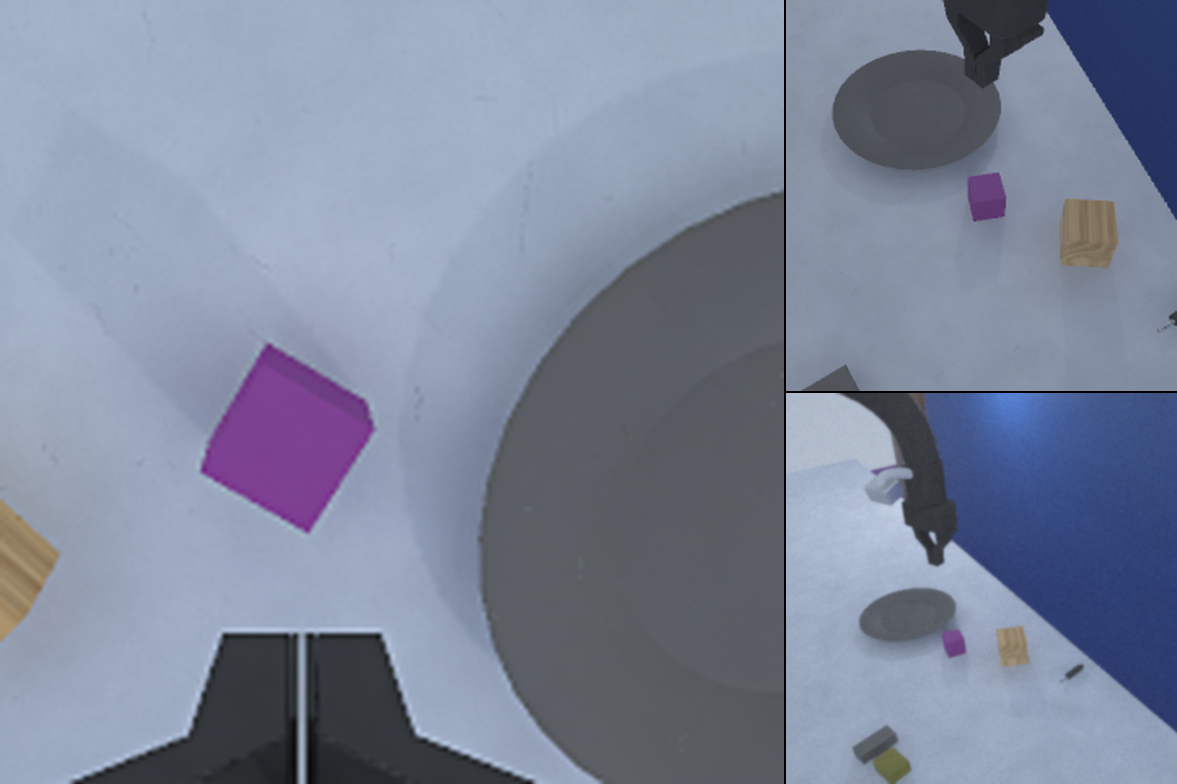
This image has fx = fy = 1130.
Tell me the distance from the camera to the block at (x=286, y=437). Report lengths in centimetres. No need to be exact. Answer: 28 centimeters
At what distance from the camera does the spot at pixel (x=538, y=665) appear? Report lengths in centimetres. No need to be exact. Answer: 32 centimeters
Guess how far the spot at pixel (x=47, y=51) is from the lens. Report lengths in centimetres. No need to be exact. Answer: 28 centimeters
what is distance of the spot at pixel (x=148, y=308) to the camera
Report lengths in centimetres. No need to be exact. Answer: 30 centimeters
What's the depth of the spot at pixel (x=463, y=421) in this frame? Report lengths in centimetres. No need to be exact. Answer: 31 centimeters
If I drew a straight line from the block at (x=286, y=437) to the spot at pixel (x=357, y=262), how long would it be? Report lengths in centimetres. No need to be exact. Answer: 5 centimeters
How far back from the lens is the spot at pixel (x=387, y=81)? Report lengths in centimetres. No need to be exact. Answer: 29 centimeters
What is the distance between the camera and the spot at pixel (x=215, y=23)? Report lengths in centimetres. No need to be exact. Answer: 29 centimeters
